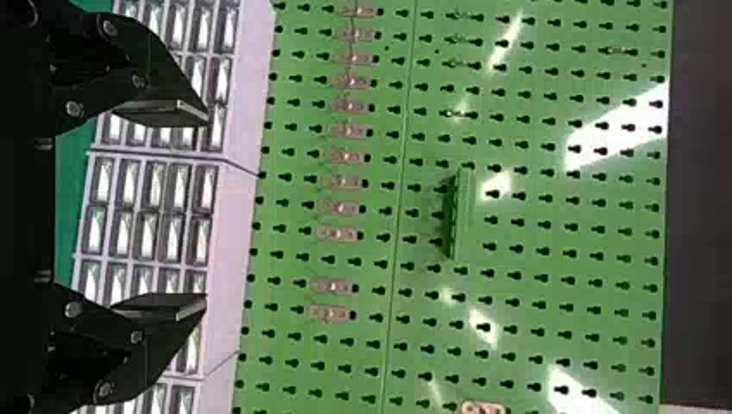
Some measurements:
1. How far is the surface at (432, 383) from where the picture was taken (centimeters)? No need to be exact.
Depth: 68 cm.
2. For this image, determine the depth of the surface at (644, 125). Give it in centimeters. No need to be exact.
The surface at (644, 125) sits about 70 cm away.
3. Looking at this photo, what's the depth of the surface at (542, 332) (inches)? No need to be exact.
The camera is 27 in from the surface at (542, 332).
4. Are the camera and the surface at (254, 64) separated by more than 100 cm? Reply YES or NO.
NO.
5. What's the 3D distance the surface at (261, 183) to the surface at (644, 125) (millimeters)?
Roughly 737 mm in a straight line.
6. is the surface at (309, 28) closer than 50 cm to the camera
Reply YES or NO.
NO.
